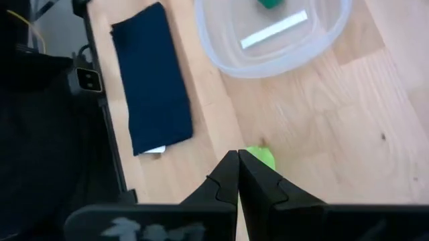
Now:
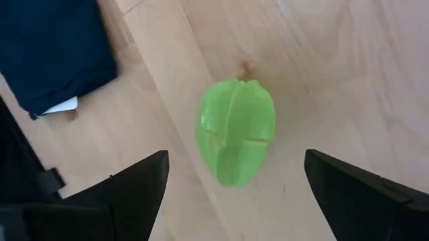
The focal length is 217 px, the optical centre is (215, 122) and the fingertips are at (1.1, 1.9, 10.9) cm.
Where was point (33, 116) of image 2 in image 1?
[136, 153]
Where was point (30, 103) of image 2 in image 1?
[140, 146]
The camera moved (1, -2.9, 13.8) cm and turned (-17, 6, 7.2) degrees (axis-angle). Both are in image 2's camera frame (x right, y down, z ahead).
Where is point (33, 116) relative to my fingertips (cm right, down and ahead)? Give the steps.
Match in image 1: (136, 153)
Lens distortion: small
Without the rotation = (136, 153) rotated by (17, -6, -7.2) degrees = (110, 100)
Disparity in x = 110 - 33 = 77 px
Pixels from centre = 110 - 215 = -105 px
Depth = (focal length × move right - pixels from centre × move ahead) / disparity = (217 × 1 - (-105) × 13.8) / 77 = (217 - (-1449)) / 77 = 1666 / 77 = 21.6 cm
Right of the camera ≈ -18.4 cm
Down from the camera ≈ -0.5 cm
From the fingertips = (right, down, depth) - fingertips = (-18.4, -0.5, 21.6) - (1.1, 1.9, 10.9) = (-19.5, -2.4, 10.7) cm
Would the fingertips close on that exact spot? no
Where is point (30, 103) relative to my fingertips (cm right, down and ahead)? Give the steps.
Match in image 1: (140, 146)
Lens distortion: small
Without the rotation = (140, 146) rotated by (17, -6, -7.2) degrees = (113, 92)
Disparity in x = 113 - 30 = 83 px
Pixels from centre = 113 - 215 = -102 px
Depth = (focal length × move right - pixels from centre × move ahead) / disparity = (217 × 1 - (-102) × 13.8) / 83 = (217 - (-1407.6)) / 83 = 1624.6 / 83 = 19.6 cm
Right of the camera ≈ -16.9 cm
Down from the camera ≈ -1.7 cm
From the fingertips = (right, down, depth) - fingertips = (-16.9, -1.7, 19.6) - (1.1, 1.9, 10.9) = (-18.0, -3.6, 8.7) cm
Would the fingertips close on that exact spot? no
